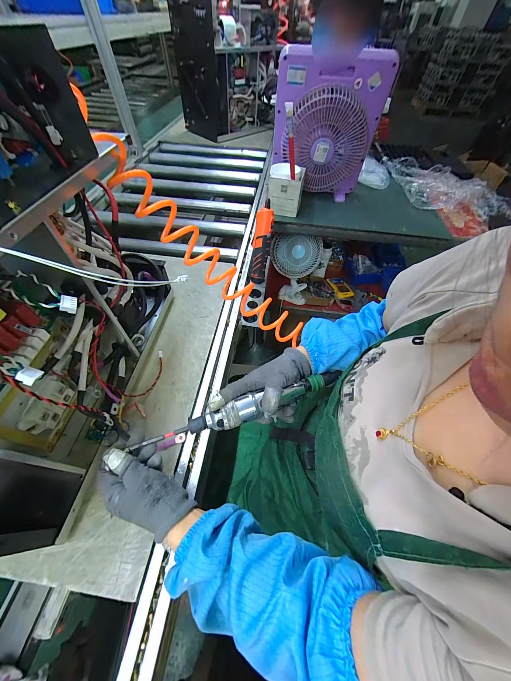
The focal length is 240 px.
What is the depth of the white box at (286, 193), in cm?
79.6
